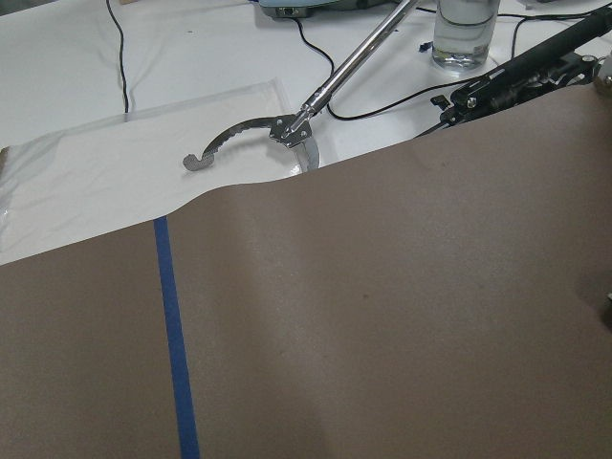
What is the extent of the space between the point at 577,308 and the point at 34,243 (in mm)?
498

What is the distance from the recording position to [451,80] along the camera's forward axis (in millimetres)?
560

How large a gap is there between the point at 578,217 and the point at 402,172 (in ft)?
0.397

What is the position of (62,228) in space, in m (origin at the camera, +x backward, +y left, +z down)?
(-0.482, 0.265, -0.004)

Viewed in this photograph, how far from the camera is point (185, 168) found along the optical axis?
51.6cm

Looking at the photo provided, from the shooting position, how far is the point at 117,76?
25.48 inches

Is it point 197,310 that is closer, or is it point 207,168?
point 197,310

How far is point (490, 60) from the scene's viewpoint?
572mm

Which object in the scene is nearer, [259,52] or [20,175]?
[20,175]

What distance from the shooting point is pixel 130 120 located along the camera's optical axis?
583mm

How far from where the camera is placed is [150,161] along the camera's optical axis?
0.530 meters

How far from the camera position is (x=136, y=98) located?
2.005 feet

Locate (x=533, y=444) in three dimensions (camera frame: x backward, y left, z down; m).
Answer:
(-0.222, -0.114, 0.106)

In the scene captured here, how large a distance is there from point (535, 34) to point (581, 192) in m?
0.391

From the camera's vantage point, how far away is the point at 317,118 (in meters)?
0.545

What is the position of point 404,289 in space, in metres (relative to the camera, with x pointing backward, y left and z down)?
(-0.281, -0.062, 0.036)

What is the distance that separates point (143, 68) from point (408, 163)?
0.482 meters

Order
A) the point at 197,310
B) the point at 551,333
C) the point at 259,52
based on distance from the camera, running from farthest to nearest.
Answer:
the point at 259,52 > the point at 197,310 > the point at 551,333

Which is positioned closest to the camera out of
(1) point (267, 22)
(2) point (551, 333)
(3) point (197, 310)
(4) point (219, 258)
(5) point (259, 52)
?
(2) point (551, 333)

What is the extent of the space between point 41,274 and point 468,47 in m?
0.514

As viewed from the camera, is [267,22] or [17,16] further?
[17,16]

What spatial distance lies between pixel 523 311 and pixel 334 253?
12.1 cm

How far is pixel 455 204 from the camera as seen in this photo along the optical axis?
0.314 m
